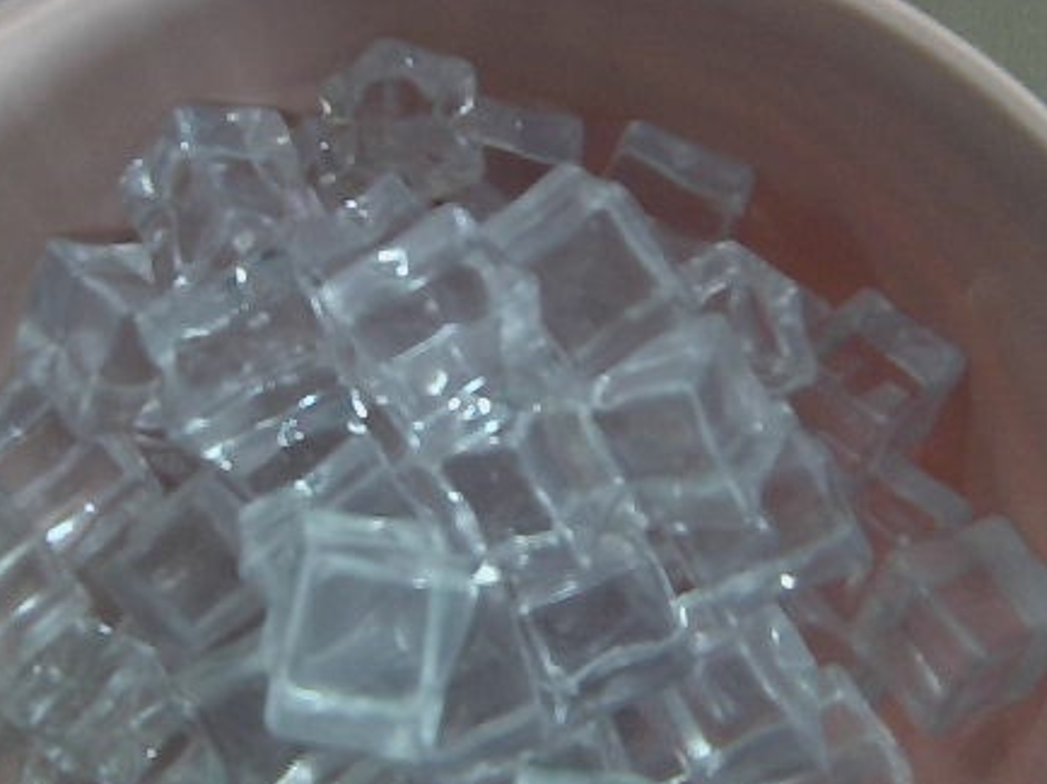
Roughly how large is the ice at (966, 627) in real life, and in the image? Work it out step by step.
Physical size ~ 3.0 cm
Opposite edges: (894, 550), (1027, 693)
Size in the image = sqrt((1027 - 894)**2 + (693 - 550)**2) = 195 px
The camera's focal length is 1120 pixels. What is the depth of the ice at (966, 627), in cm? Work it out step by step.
Depth = focal length * physical size / size in the image = 1120 * 3.0 / 195 = 17.2 cm
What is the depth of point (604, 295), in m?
0.153
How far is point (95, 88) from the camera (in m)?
0.140
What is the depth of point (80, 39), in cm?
12.6
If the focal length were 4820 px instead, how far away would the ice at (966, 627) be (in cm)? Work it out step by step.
Depth = focal length * physical size / size in the image = 4820 * 3.0 / 195 = 74.2 cm
